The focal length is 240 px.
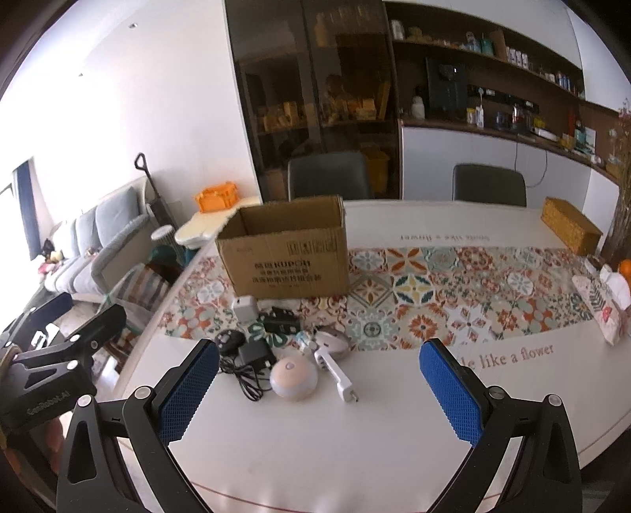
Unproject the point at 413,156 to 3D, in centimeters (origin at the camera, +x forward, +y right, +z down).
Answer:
(108.8, 48.7, -59.2)

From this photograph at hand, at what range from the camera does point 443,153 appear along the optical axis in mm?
1040

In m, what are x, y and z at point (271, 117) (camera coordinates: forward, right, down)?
(1.194, -0.281, -0.900)

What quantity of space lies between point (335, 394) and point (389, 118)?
1.317 m

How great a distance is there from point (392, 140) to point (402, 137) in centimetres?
22.5

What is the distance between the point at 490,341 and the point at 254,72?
1.558m

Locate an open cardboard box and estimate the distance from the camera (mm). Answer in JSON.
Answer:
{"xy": [288, 257], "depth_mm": 417}

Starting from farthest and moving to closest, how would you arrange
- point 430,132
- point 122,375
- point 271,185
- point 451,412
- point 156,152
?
point 156,152 > point 271,185 > point 430,132 > point 122,375 > point 451,412

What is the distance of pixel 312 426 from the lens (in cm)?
28.8

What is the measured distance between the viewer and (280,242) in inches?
15.73

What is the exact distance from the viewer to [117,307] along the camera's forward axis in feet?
0.393

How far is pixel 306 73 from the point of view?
100.1cm

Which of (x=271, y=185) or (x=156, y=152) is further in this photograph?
(x=156, y=152)

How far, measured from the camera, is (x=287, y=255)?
0.415 m

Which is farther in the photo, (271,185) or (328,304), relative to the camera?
(271,185)

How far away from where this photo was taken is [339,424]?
0.286 metres

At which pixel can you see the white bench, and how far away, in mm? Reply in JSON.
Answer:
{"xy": [394, 414], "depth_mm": 284}

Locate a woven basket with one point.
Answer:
[570,231]

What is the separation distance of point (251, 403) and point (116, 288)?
1.639ft

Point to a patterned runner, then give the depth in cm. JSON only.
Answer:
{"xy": [454, 300], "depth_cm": 42.7}

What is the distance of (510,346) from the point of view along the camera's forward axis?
0.319 m
